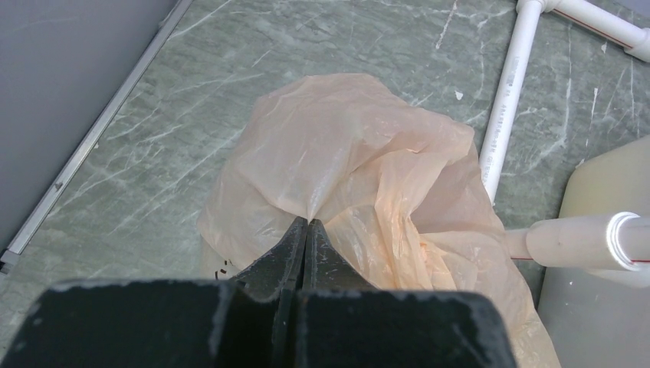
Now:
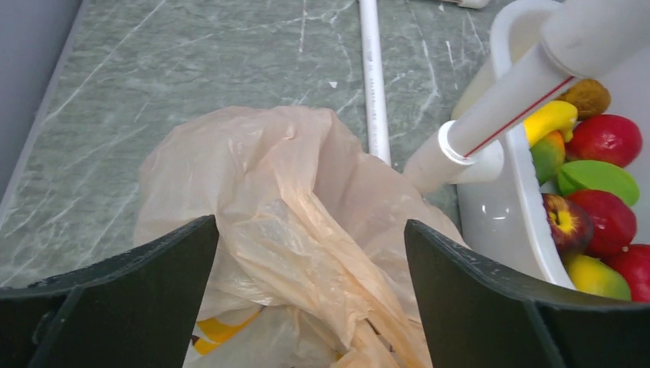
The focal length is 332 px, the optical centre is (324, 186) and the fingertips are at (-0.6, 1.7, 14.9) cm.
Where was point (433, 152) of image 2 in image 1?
[589, 237]
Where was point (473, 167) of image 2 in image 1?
[631, 273]
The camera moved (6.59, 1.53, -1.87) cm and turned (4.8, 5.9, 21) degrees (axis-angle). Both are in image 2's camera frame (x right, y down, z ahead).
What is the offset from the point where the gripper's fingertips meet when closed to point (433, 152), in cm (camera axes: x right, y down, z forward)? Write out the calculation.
Match in image 1: (589, 237)
Lens distortion: small
Corrected for the turn = (589, 237) rotated by (-4.8, -5.9, -21) degrees = (544, 174)
Parallax in x = 544 - 433 = 111 px
Pixels from centre = 544 - 324 = 220 px
Depth = (focal length × move right - pixels from centre × move ahead) / parallax = (332 × 6.59 - 220 × (-1.87)) / 111 = (2187.88 - (-411.4)) / 111 = 2599.28 / 111 = 23.4 cm
Right of the camera = (x - centre x) × depth / focal length = (433 - 324) × 23.4 / 332 = 7.7 cm
Down from the camera = (y - centre y) × depth / focal length = (152 - 186) × 23.4 / 332 = -2.4 cm
From the fingertips = (right, down, depth) - fingertips = (7.7, -2.4, 23.4) - (-0.6, 1.7, 14.9) = (8.3, -4.1, 8.5) cm
Would the fingertips close on that exact spot? no
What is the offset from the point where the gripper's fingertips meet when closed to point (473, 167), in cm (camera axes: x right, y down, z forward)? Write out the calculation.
Match in image 1: (631, 273)
Lens distortion: small
Corrected for the turn = (631, 273) rotated by (-4.8, -5.9, -21) degrees = (590, 191)
Parallax in x = 590 - 473 = 117 px
Pixels from centre = 590 - 324 = 266 px
Depth = (focal length × move right - pixels from centre × move ahead) / parallax = (332 × 6.59 - 266 × (-1.87)) / 117 = (2187.88 - (-497.42)) / 117 = 2685.3 / 117 = 23.0 cm
Right of the camera = (x - centre x) × depth / focal length = (473 - 324) × 23.0 / 332 = 10.3 cm
Down from the camera = (y - centre y) × depth / focal length = (167 - 186) × 23.0 / 332 = -1.3 cm
From the fingertips = (right, down, depth) - fingertips = (10.3, -1.3, 23.0) - (-0.6, 1.7, 14.9) = (10.9, -3.0, 8.1) cm
Would the fingertips close on that exact spot? no
